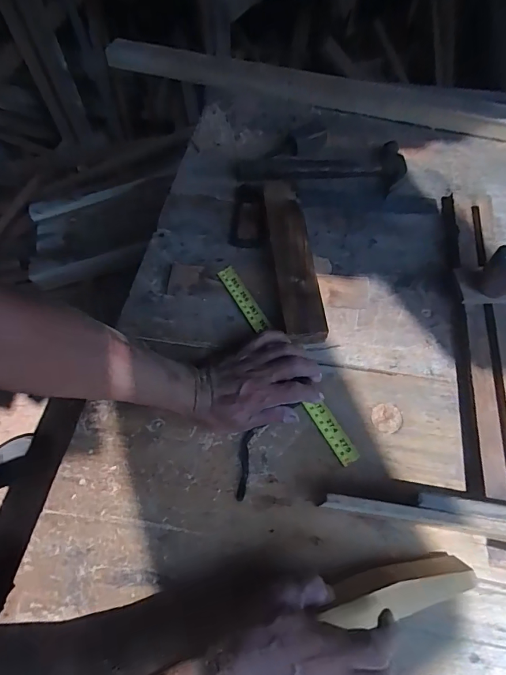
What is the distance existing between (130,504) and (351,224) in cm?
47.7

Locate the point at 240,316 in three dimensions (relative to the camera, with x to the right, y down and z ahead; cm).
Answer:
(-1.6, -2.8, 52.8)

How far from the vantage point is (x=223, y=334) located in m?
0.52

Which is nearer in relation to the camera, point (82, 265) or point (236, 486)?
point (236, 486)

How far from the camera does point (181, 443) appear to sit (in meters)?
0.45

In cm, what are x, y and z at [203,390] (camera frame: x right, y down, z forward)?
(-5.3, 5.6, 42.4)

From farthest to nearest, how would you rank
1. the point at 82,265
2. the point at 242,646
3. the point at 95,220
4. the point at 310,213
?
the point at 95,220
the point at 82,265
the point at 310,213
the point at 242,646

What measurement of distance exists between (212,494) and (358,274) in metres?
0.34

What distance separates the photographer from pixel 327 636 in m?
0.30

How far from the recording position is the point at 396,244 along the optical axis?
0.58 m

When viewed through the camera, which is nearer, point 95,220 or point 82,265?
point 82,265

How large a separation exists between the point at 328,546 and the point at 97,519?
0.777 ft

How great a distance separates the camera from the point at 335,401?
1.541ft

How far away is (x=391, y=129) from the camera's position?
2.306ft

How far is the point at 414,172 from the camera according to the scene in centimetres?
65.1

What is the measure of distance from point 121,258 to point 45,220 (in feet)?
1.46

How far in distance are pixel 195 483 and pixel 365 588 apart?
0.19 metres

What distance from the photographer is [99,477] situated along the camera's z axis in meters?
0.43

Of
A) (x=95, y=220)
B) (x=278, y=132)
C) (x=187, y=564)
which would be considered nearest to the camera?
(x=187, y=564)

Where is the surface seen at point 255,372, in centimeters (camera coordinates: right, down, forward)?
(0.3, 3.7, 42.4)

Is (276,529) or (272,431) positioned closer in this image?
(276,529)

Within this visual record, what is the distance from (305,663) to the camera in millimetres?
290

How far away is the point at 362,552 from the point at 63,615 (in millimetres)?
289
